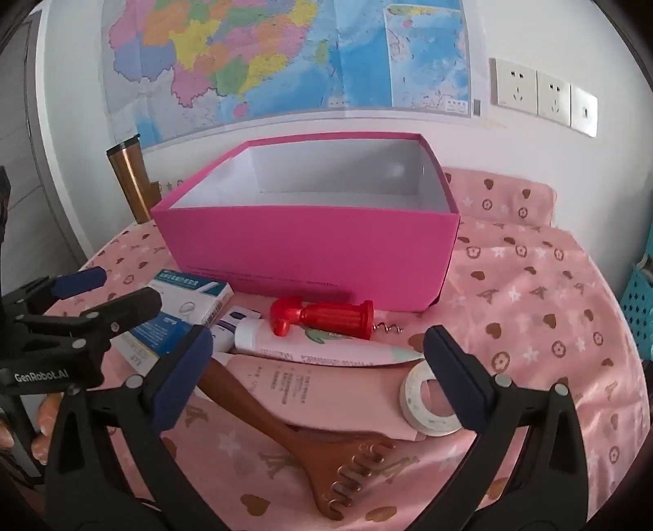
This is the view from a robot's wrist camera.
Q: If I'm looking through this camera, how far away is point (x=127, y=195), in m?
A: 0.421
Q: If I'm looking through this camera, how far away is the wooden comb seen at (x=294, y=441), in m?
A: 0.127
Q: If I'm looking through this camera, how far away is the open pink box seen at (x=310, y=245), in m?
A: 0.186
Q: If I'm looking through this camera, how far away is point (x=377, y=46), in m?
A: 0.276
Q: If I'm looking through this camera, how far away is the pink patterned cloth seen at (x=531, y=294), in m?
A: 0.214
Q: If I'm looking through this camera, how far away is the red corkscrew seen at (x=323, y=317), in m?
A: 0.191
